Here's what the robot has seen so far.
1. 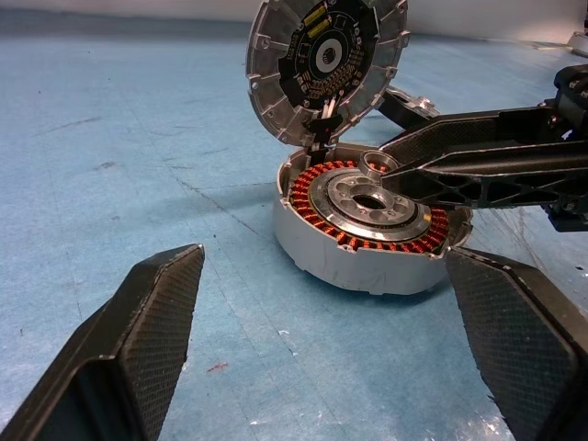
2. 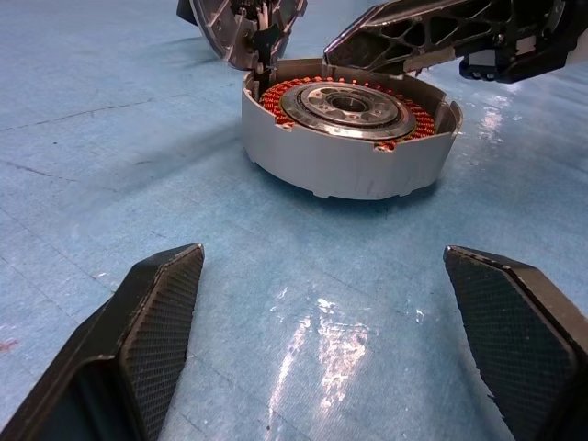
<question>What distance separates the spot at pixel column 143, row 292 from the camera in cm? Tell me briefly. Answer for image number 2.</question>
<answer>7.2 centimeters or so.</answer>
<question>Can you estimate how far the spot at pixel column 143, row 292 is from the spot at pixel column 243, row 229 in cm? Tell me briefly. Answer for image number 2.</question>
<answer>~6.1 centimeters</answer>
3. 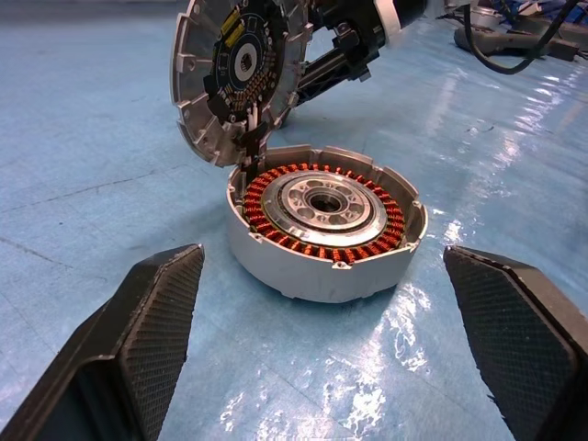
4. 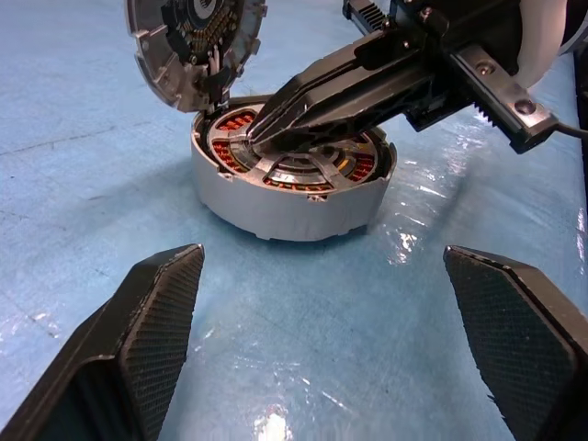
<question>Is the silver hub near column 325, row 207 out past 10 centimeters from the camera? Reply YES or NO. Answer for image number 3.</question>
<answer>YES.</answer>
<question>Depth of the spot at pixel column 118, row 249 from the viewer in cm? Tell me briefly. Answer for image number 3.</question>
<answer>I'd estimate 16.7 centimeters.</answer>
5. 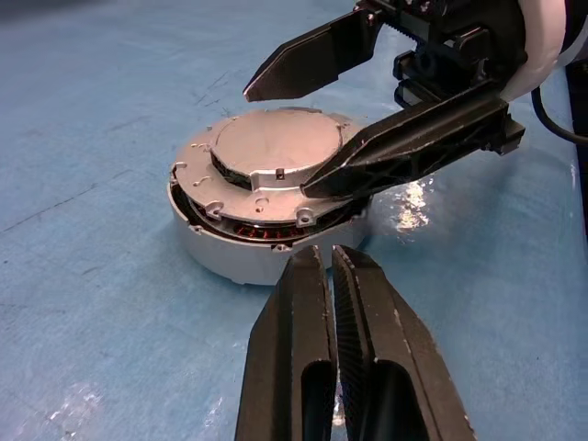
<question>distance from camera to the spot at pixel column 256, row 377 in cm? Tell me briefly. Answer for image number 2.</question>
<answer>Maybe 9.1 centimeters.</answer>
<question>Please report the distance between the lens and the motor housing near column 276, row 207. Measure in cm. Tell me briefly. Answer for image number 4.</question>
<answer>About 13.7 centimeters from the camera.</answer>
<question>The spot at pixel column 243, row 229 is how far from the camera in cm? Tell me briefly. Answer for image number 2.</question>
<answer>I'd estimate 13.0 centimeters.</answer>
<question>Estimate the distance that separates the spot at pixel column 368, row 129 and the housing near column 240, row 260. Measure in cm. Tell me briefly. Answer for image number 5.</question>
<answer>My estimate is 6.8 centimeters.</answer>
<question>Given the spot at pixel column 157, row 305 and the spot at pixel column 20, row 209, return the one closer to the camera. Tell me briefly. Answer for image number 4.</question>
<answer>I'd say the spot at pixel column 157, row 305.</answer>
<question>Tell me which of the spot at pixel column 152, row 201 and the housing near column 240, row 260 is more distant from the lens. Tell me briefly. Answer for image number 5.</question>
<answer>The spot at pixel column 152, row 201, I'd say.</answer>
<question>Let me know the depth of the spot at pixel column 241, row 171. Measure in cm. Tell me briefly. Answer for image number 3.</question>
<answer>That's 18.1 centimeters.</answer>
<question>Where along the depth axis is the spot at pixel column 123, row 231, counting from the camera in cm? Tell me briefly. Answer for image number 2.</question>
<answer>I'd estimate 12.1 centimeters.</answer>
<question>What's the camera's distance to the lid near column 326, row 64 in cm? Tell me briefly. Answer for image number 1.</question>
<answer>The lid near column 326, row 64 sits about 17.5 centimeters away.</answer>
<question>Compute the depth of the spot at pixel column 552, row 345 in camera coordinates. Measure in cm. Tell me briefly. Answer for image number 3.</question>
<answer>The spot at pixel column 552, row 345 sits about 6.0 centimeters away.</answer>
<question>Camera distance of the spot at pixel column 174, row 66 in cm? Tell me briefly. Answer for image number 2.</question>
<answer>Looks like 24.7 centimeters.</answer>
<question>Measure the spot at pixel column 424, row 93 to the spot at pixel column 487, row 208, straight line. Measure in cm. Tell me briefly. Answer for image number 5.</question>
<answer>Close to 8.4 centimeters.</answer>
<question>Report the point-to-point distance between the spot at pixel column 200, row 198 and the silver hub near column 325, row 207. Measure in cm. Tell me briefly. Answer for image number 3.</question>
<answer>Looks like 7.3 centimeters.</answer>
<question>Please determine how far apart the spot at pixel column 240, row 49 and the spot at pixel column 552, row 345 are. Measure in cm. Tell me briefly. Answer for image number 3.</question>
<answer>About 14.4 centimeters, straight-line.</answer>
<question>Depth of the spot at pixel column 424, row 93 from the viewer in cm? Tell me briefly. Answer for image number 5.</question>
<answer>About 16.0 centimeters.</answer>
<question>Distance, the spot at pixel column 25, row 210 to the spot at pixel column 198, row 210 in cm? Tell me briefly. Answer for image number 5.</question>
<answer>It's about 11.6 centimeters.</answer>
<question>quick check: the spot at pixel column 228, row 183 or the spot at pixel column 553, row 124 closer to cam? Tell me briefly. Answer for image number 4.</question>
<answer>The spot at pixel column 553, row 124 is closer.</answer>
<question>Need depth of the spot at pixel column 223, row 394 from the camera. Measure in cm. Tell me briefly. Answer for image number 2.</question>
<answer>About 8.6 centimeters from the camera.</answer>
